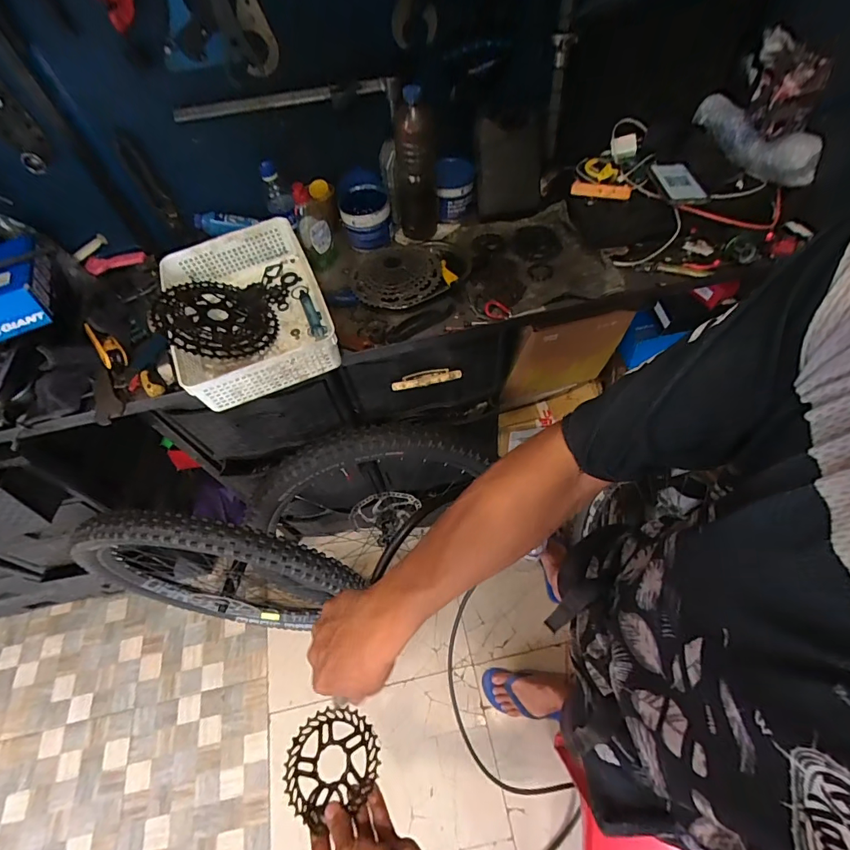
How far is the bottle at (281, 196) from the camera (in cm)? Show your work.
Endpoints: (263, 160), (296, 224)
Real span ≈ 14.6 cm
Apparent span = √((296 - 263)² + (224 - 160)²) = 72 px
Focal length ≈ 430 px
Depth = focal length · real span / apparent span = 430 · 14.6 / 72 = 87.2 cm
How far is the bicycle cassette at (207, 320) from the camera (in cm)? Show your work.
Endpoints: (149, 319), (279, 321)
Real span ≈ 23.1 cm
Apparent span = √((279 - 149)² + (321 - 319)²) = 130 px
Depth = focal length · real span / apparent span = 430 · 23.1 / 130 = 76.4 cm
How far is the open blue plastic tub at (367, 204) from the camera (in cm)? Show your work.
Endpoints: (356, 167), (373, 250)
Real span ≈ 18.0 cm
Apparent span = √((373 - 356)² + (250 - 167)²) = 85 px
Depth = focal length · real span / apparent span = 430 · 18.0 / 85 = 91.1 cm
